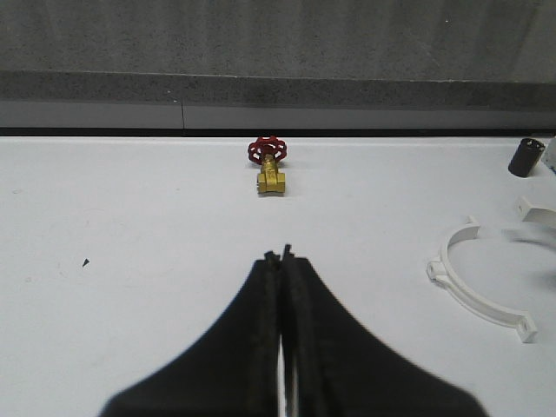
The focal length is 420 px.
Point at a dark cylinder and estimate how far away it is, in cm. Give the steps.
Location: (527, 154)
Endpoints: (517, 175), (535, 139)
Apparent size = √((535 - 517)² + (175 - 139)²) = 40 px
Actual size ≈ 5.2 cm
Depth = focal length · actual size / apparent size = 420 · 5.2 / 40 = 54.6 cm
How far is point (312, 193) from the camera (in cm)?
53.9
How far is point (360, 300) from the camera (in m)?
0.418
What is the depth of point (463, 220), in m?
0.519
